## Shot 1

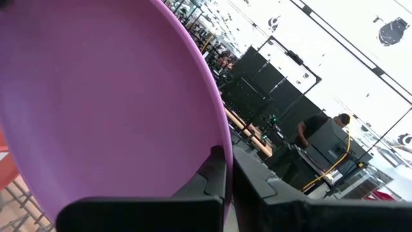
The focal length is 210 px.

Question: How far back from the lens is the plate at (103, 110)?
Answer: 14.3 centimeters

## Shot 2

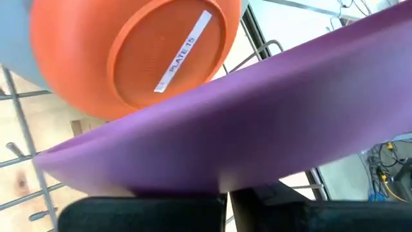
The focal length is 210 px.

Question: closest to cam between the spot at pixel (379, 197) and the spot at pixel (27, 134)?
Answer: the spot at pixel (27, 134)

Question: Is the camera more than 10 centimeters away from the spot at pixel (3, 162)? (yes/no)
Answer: yes

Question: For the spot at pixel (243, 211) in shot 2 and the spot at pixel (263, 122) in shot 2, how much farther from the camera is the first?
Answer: 2.6 centimeters

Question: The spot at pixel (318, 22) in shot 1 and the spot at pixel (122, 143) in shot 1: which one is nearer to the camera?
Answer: the spot at pixel (122, 143) in shot 1

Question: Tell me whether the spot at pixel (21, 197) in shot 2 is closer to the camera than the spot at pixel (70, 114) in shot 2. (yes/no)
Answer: yes

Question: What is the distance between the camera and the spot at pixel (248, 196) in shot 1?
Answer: 6.9 centimeters

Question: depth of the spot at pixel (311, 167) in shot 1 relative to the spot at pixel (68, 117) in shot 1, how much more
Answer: 239.8 centimeters

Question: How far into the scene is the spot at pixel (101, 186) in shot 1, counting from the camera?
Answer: 15.5 centimeters

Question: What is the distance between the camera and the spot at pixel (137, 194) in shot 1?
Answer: 14.4 centimeters

